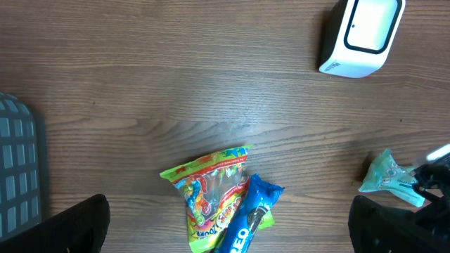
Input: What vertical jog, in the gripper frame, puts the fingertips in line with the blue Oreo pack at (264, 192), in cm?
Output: down: 16.6
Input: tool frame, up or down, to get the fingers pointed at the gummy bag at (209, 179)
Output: down
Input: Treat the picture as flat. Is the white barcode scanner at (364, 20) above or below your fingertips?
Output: above
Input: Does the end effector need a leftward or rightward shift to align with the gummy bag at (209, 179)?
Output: left
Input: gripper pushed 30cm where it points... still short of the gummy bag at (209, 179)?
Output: nope
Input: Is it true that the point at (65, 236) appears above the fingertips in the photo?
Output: nope
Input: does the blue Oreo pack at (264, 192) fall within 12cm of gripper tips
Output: nope
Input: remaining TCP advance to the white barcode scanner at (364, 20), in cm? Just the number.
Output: 30.5
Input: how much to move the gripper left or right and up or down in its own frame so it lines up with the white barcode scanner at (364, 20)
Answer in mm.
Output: right: 207 / up: 68
